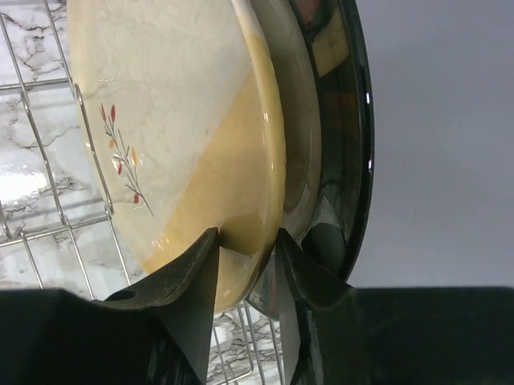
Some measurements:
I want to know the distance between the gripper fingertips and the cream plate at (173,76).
About 0.086 m straight-line.
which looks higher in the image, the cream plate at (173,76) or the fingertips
The cream plate at (173,76) is higher in the image.
